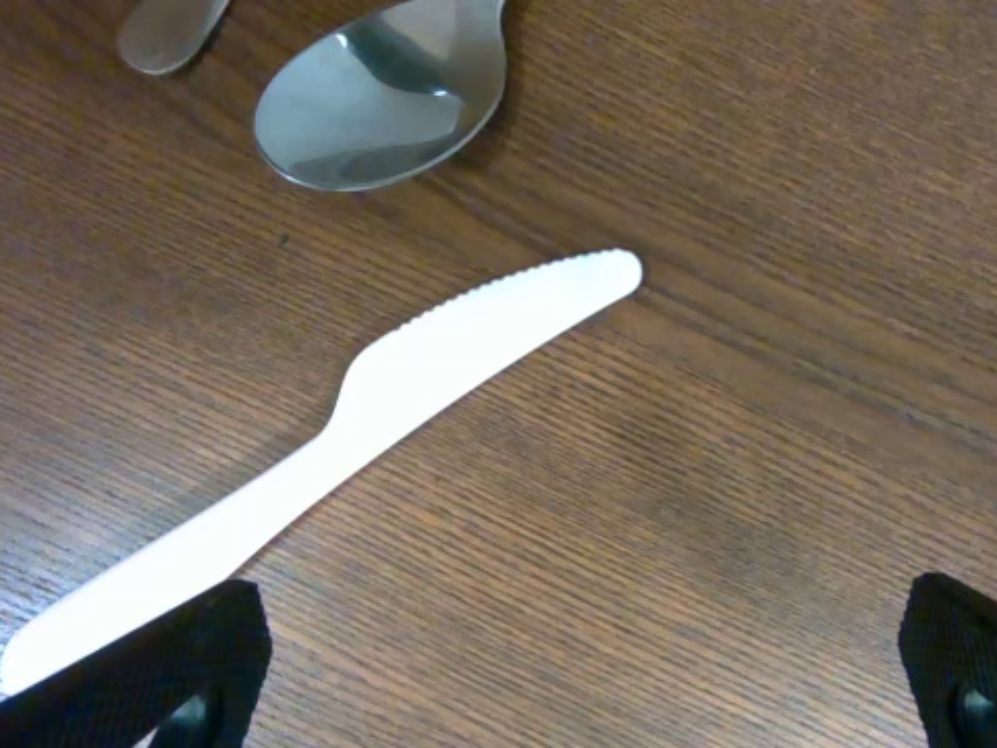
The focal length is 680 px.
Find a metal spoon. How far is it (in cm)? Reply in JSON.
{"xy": [376, 102], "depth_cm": 15.0}
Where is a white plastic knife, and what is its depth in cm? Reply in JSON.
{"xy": [451, 350], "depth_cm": 16.0}
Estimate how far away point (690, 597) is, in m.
0.159
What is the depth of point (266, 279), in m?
0.164
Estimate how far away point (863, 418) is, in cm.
16.1
